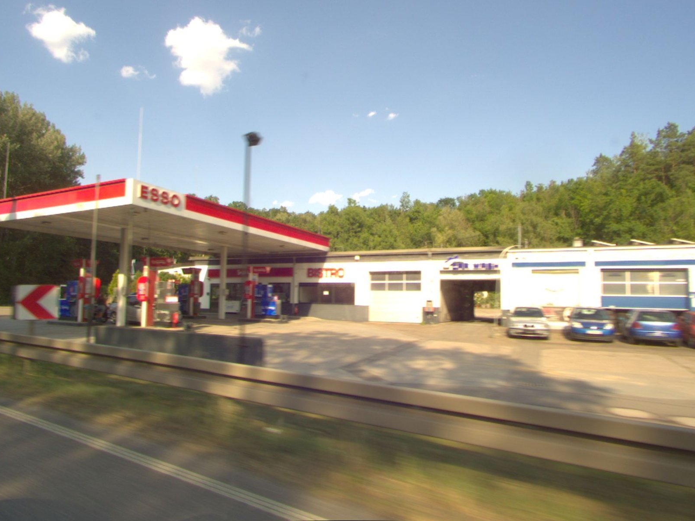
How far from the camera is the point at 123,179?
614 inches

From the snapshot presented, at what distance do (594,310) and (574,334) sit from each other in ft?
6.31

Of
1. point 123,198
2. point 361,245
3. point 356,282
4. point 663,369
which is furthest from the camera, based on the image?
point 361,245

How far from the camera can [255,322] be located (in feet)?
80.7

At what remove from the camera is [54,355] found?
18.9 feet

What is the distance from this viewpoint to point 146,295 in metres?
19.0

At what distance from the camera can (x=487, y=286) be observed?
31.6 meters

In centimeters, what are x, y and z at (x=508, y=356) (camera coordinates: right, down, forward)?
(544, 313, 1450)

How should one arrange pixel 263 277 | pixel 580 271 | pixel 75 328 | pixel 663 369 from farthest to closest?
pixel 263 277 > pixel 580 271 > pixel 75 328 > pixel 663 369

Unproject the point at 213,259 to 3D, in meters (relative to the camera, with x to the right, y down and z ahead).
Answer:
(-10.47, -0.07, 33.25)

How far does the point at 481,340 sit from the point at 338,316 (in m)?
11.6

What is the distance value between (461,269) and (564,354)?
10.4 meters

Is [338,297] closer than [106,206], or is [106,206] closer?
[106,206]

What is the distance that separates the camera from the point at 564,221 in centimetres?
7887

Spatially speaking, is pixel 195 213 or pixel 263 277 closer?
pixel 195 213

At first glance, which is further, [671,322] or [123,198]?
[671,322]

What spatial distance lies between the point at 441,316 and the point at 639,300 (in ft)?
34.1

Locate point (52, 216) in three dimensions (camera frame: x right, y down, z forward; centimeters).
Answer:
(-1311, -187, 1887)

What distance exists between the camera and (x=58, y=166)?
2747 inches

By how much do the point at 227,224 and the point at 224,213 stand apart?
526 millimetres

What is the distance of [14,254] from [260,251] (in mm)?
55496

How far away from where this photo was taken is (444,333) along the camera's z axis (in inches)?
841

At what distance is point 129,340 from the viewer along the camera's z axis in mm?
10637
